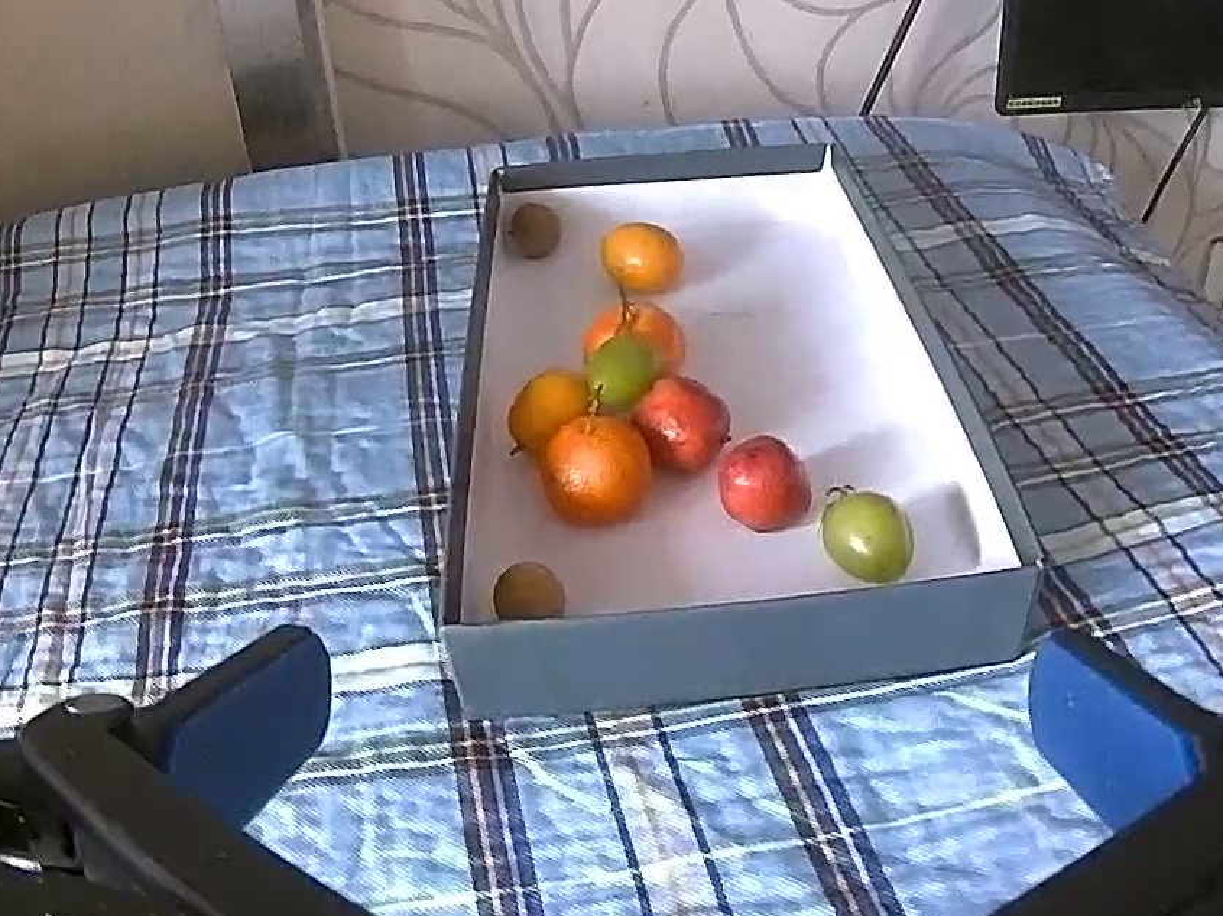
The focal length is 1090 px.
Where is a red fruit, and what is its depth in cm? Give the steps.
Position in the image: (683, 424)
Opposite edges: (645, 397), (716, 455)
Apparent size = √((716 − 645)² + (455 − 397)²) = 92 px
Physical size ≈ 3.2 cm
Depth = focal length × physical size ÷ apparent size = 1090 × 3.2 ÷ 92 = 37.9 cm
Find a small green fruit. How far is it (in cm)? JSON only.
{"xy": [625, 370], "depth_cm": 39.0}
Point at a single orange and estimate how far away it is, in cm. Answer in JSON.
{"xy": [644, 257], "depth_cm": 47.9}
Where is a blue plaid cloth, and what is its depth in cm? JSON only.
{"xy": [36, 464], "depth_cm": 41.0}
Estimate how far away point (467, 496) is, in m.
0.35
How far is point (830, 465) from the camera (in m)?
0.39
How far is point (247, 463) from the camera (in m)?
0.41
